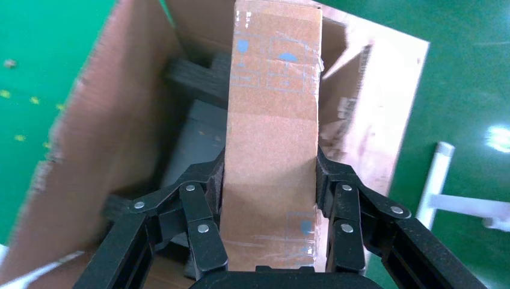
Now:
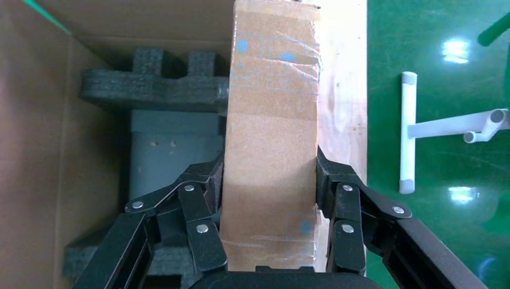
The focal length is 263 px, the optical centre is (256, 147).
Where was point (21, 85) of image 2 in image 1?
[132, 55]
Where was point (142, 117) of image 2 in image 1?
[201, 107]
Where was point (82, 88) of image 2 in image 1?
[165, 70]
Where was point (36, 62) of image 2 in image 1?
[146, 41]
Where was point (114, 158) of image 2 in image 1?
[165, 134]
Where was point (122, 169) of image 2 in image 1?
[168, 146]
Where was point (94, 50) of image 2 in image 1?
[183, 44]
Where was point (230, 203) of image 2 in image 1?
moved
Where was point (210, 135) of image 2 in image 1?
hidden
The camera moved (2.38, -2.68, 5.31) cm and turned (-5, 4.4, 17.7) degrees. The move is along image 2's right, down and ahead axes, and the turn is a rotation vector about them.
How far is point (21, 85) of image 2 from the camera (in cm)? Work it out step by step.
In image 1: (132, 55)
Lens distortion: small
Corrected for the turn = (132, 55) rotated by (5, -4.4, -17.7) degrees = (75, 73)
Disparity in x = 75 - 21 = 54 px
Pixels from centre = 75 - 256 = -181 px
Depth = (focal length * move right - pixels from centre * move ahead) / disparity = (263 * 2.38 - (-181) * 5.31) / 54 = (625.94 - (-961.11)) / 54 = 1587.05 / 54 = 29.4 cm
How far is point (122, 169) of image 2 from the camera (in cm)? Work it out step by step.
In image 1: (168, 146)
Lens distortion: small
Corrected for the turn = (168, 146) rotated by (5, -4.4, -17.7) degrees = (146, 154)
Disparity in x = 146 - 122 = 24 px
Pixels from centre = 146 - 256 = -110 px
Depth = (focal length * move right - pixels from centre * move ahead) / disparity = (263 * 2.38 - (-110) * 5.31) / 24 = (625.94 - (-584.1)) / 24 = 1210.04 / 24 = 50.4 cm
